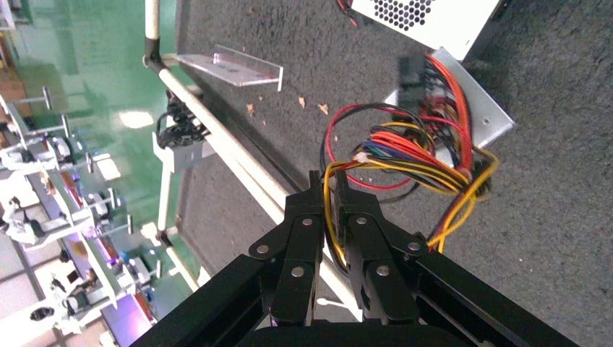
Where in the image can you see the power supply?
(412, 155)

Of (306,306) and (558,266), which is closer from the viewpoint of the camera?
(306,306)

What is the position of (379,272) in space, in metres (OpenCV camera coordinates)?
(0.022, 0.029, 0.095)

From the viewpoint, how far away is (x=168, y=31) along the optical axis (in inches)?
32.56

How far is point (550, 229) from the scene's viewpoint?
389 millimetres

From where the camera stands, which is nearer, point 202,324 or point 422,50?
point 202,324

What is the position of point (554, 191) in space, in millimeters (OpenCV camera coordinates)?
(294, 17, 372)

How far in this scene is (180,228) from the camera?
1.301 m

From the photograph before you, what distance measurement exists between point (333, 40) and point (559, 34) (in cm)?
30.1

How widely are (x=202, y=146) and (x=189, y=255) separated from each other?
0.720m

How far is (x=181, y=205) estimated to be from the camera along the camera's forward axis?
120.8 cm

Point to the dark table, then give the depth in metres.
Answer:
(549, 238), 0.394 metres

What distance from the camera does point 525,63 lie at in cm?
34.5

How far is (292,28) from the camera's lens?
564 mm

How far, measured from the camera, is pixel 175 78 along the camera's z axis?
77.2 cm

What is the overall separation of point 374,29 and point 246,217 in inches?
23.98

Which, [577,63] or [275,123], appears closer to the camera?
[577,63]

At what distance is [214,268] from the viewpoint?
1.176 metres

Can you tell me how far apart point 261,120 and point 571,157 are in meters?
0.551
